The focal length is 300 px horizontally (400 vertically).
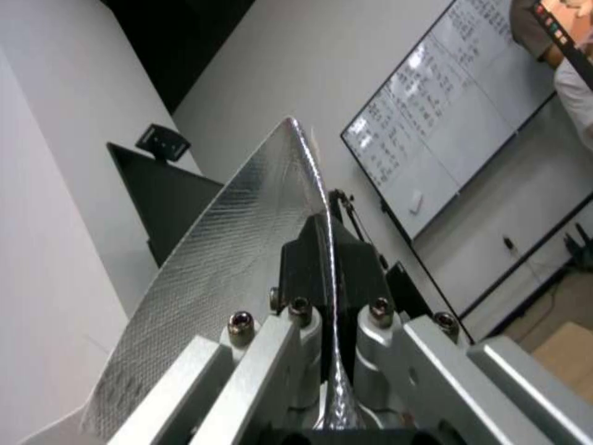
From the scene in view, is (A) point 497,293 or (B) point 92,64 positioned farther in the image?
(A) point 497,293

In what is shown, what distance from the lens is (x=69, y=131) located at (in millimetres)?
1101

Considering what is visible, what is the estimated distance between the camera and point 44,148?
0.979 m

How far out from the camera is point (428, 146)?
2326 millimetres

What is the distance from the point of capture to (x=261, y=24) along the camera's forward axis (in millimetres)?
2907

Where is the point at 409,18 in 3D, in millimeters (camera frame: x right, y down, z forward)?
(964, -1334, 2530)

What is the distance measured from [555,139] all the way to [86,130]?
3172mm

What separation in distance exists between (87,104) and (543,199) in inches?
123.25

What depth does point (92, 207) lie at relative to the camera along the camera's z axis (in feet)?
3.280

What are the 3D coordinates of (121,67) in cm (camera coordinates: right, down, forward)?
(-104.8, -71.6, 177.3)

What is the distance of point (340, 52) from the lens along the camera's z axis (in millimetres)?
2688

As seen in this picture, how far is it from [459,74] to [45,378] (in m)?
2.727

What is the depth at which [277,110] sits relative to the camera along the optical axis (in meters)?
2.858

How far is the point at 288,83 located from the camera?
2826mm

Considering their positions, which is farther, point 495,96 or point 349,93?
point 349,93

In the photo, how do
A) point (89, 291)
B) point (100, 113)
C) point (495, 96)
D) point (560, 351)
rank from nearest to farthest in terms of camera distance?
point (560, 351) < point (89, 291) < point (100, 113) < point (495, 96)

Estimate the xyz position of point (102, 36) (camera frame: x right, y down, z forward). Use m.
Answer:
(-1.168, -0.859, 1.778)

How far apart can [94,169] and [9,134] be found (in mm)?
259

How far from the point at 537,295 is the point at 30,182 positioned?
3223 mm

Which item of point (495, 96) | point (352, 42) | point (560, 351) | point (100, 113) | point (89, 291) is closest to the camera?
point (560, 351)

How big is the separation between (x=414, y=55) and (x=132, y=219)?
221.4 cm

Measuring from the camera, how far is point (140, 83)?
6.155ft

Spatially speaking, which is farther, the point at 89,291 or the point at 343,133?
the point at 343,133
